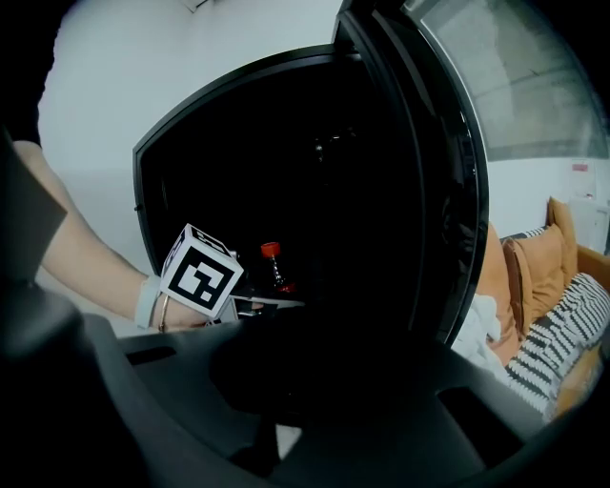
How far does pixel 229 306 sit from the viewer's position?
14.5 cm

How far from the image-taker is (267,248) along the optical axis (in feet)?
0.681

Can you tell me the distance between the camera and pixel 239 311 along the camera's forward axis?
6.28 inches

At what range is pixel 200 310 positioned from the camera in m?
0.122
